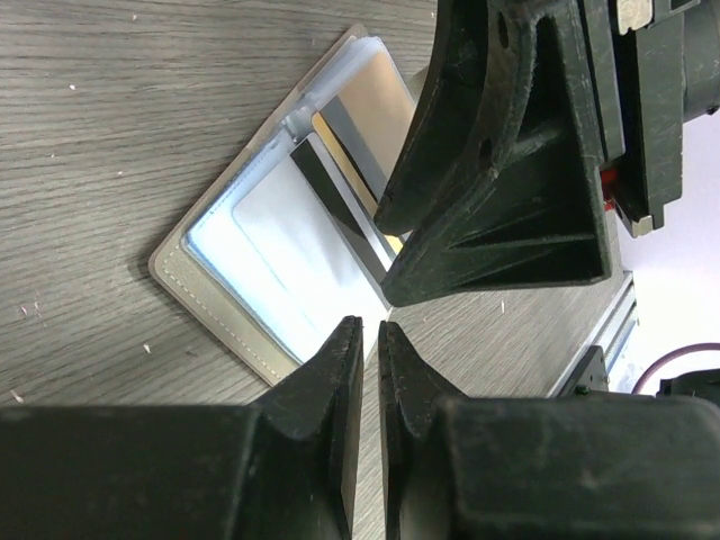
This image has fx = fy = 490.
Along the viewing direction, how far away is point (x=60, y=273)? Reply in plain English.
It's roughly 5.3 inches from the lens.
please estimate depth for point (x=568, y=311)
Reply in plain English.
Its depth is about 17.4 inches.
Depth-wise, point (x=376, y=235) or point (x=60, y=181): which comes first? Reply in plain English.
The closer one is point (x=60, y=181).
